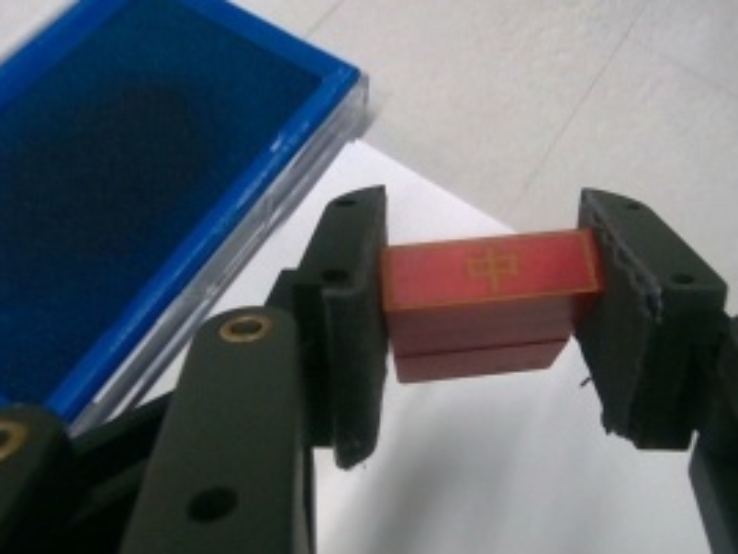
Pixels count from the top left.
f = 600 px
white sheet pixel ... (505, 503)
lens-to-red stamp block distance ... 9.5 cm
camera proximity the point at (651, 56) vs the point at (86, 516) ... the point at (86, 516)
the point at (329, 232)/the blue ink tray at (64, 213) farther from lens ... the blue ink tray at (64, 213)
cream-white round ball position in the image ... can't see any cream-white round ball
